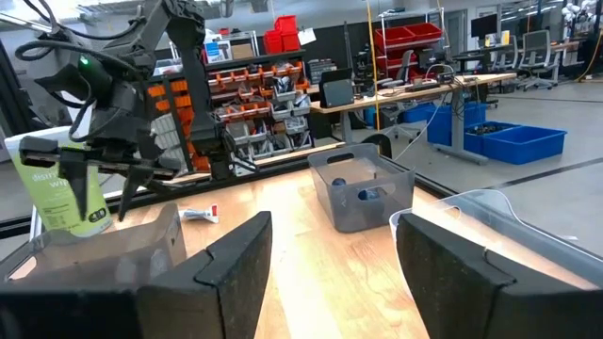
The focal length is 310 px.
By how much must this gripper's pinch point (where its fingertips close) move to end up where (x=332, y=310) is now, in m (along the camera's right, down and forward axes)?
(0.021, 0.132, 0.220)

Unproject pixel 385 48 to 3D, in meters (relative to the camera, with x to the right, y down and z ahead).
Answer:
(0.938, -1.396, 3.459)

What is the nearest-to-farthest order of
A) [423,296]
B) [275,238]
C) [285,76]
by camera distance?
[423,296] < [275,238] < [285,76]

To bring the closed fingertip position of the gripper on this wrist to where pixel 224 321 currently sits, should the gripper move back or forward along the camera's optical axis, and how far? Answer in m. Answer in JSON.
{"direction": "back", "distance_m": 0.047}

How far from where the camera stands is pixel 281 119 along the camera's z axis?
7.512 feet

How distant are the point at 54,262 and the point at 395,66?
3.653 meters

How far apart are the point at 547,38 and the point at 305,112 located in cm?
414.7

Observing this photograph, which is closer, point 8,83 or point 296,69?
point 8,83

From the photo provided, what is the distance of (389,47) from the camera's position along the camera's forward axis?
3461 mm

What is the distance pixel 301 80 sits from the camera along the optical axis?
233.8cm

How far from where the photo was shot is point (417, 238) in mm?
86

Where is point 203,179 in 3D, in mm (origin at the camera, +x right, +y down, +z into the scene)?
(-260, 21, 801)

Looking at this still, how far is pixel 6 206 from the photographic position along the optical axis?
9.235 feet

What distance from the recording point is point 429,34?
11.437 feet

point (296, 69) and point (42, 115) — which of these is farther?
point (296, 69)

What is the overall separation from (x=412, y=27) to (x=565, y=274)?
12.415 ft

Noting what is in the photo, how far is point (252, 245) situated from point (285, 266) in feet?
1.159

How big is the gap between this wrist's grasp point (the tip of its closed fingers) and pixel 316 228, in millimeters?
399

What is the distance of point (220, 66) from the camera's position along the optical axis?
2106 millimetres

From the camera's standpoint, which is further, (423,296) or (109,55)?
(109,55)

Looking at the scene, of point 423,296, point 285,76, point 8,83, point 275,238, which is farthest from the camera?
point 285,76

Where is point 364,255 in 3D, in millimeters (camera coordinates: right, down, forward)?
(82, 114, 411)

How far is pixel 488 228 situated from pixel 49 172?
0.735 metres

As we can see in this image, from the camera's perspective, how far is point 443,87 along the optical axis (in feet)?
7.780

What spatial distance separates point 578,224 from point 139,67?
86.68 inches

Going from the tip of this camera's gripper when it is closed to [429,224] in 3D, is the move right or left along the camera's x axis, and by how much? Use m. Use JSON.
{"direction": "right", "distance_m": 0.027}

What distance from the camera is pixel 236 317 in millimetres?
68
